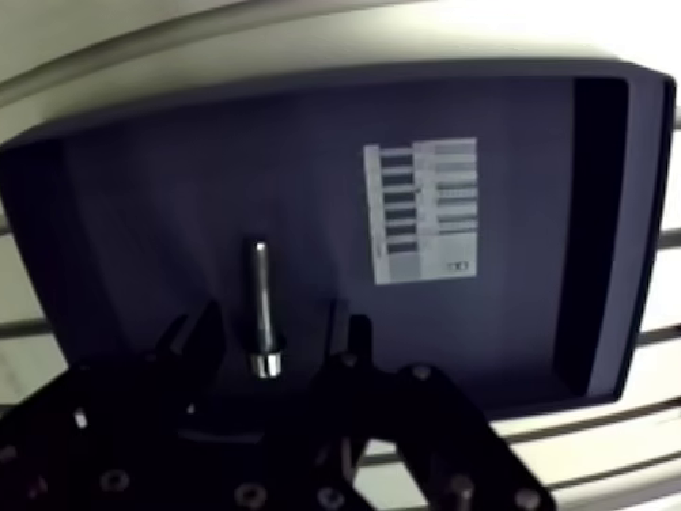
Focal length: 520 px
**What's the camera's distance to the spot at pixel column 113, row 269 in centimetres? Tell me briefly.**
18.3 centimetres.

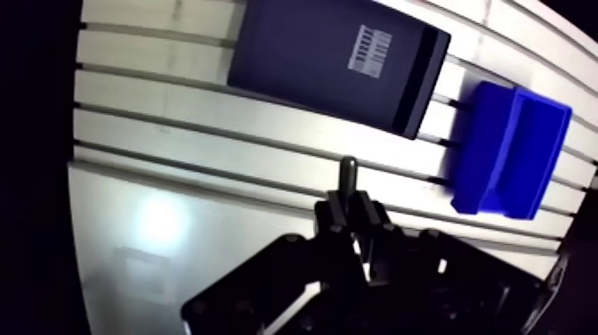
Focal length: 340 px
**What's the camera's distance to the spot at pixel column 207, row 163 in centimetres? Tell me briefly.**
39.4 centimetres.

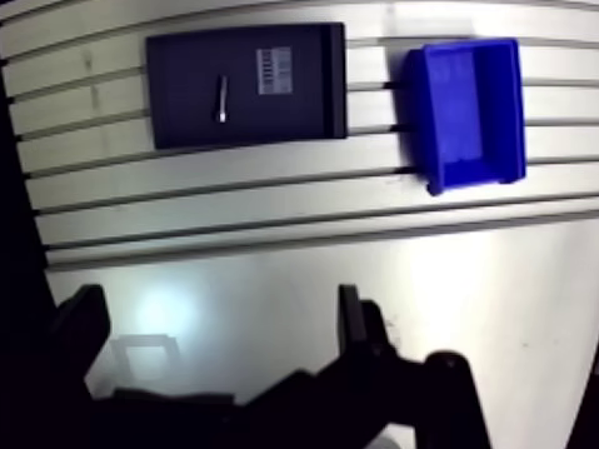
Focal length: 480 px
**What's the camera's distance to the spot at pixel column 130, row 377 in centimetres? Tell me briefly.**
63.5 centimetres.

